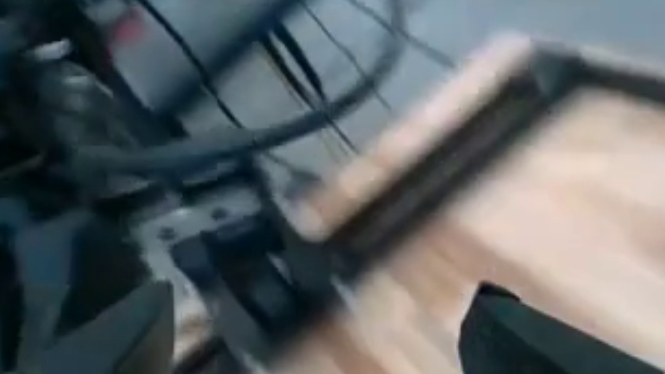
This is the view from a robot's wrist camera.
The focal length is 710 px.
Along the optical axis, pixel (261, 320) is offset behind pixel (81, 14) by 30.3 cm.
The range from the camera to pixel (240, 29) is 101.9 cm.
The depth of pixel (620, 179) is 60.4 cm.
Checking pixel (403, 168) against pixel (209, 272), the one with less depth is pixel (209, 272).
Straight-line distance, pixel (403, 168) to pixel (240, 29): 39.7 cm.
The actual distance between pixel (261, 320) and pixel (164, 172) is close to 41.6 cm.
